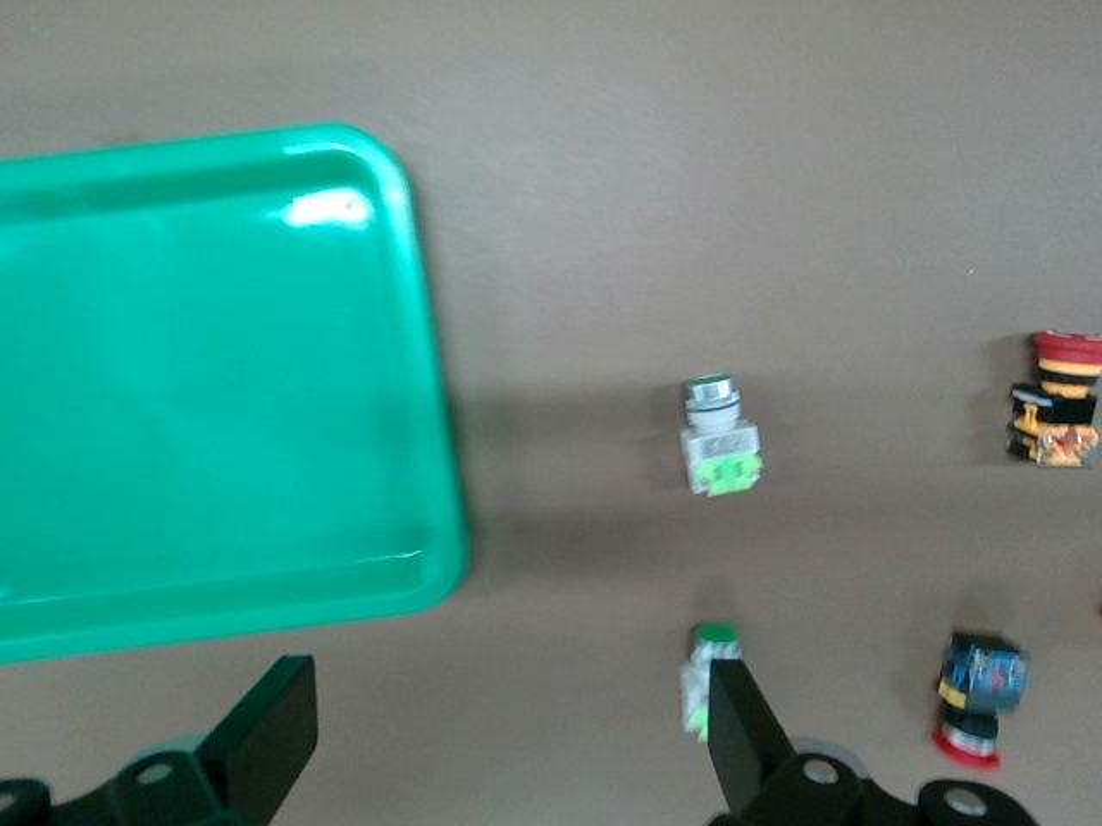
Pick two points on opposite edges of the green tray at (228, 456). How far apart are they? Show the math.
True size ≈ 26.6 cm
Edge pixels: (179, 141), (236, 632)
Apparent size = sqrt((236 - 179)^2 + (632 - 141)^2) = 494 px
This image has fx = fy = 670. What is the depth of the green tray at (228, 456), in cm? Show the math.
Distance from the camera = focal length * true size / apparent size = 670 * 26.6 / 494 = 36.1 cm
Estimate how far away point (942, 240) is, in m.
0.376
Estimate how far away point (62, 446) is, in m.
0.385
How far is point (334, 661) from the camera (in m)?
0.418
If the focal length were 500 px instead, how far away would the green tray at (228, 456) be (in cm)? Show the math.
Distance from the camera = focal length * true size / apparent size = 500 * 26.6 / 494 = 26.9 cm
